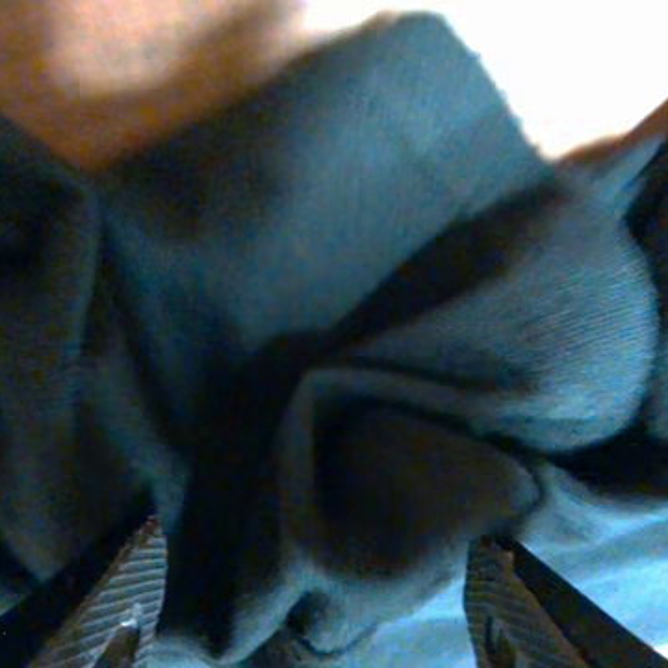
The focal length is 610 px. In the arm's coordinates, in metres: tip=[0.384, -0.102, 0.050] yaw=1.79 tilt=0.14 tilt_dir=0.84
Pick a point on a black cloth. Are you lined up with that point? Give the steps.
Black cloth: pixel (310, 336)
Going straight down, the gripper lands at: (306, 446)
Offset right in the picture ≈ 0.002 m
Offset up in the picture ≈ 0.016 m
Picture right, in the arm's axes = (cos(yaw), sin(yaw)) = (cos(1.79), sin(1.79)) = (-0.217, 0.976)
Picture up, in the arm's axes = (-sin(yaw), cos(yaw)) = (-0.976, -0.217)
Move = offset right · picture right + offset up · picture up = 0.002 · (-0.217, 0.976) + 0.016 · (-0.976, -0.217) = (-0.016, -0.002) m
Target = tip + move = (0.384, -0.102) + (-0.016, -0.002) = (0.368, -0.104) m
Distance to move = √((-0.016)² + (-0.002)²) = 0.016 m
Lined up (within 0.02 m)? 0.016 < 0.02, so yes
